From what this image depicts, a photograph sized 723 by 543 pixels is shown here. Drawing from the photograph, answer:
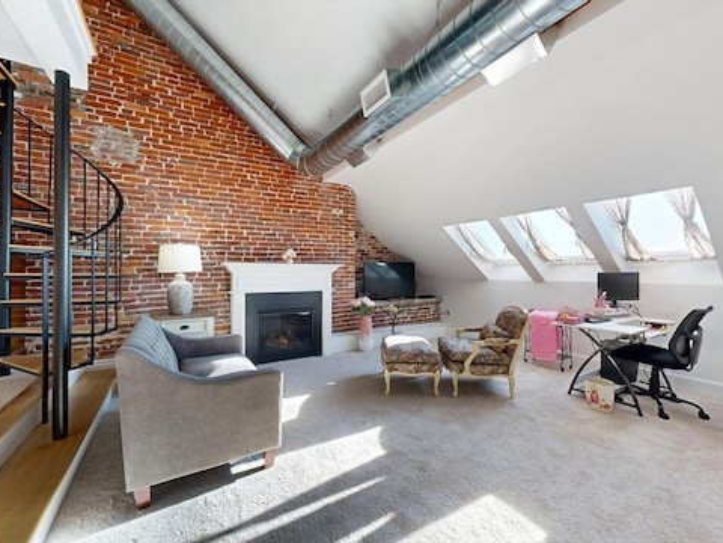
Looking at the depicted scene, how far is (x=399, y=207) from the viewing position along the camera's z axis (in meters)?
5.28

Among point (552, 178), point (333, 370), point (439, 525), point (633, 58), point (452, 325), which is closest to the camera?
point (439, 525)

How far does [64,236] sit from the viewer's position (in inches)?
77.0

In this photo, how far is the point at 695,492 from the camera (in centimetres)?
201

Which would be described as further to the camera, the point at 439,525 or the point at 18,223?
the point at 18,223

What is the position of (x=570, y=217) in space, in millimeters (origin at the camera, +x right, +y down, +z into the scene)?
(2442, -627, 4202)

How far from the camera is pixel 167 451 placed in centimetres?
179

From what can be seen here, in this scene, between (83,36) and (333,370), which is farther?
(333,370)

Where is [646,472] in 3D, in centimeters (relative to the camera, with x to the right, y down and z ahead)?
(173, 123, 219)

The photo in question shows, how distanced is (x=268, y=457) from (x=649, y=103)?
11.2 ft

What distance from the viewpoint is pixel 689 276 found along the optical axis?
3.86 m

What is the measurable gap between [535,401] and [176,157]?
184 inches

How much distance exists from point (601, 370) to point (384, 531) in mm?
3216

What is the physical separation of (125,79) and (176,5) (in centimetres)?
99

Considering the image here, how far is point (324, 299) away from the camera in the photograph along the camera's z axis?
498 centimetres

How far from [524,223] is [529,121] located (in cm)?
226

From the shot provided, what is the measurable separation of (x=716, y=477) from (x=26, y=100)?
6.35 metres

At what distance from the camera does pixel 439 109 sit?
298 cm

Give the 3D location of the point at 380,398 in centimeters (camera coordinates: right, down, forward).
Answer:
(17, 120, 330)

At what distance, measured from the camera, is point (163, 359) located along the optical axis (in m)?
2.29

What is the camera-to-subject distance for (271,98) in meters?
4.16

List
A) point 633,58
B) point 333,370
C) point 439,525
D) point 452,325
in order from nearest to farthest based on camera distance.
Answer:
point 439,525, point 633,58, point 333,370, point 452,325
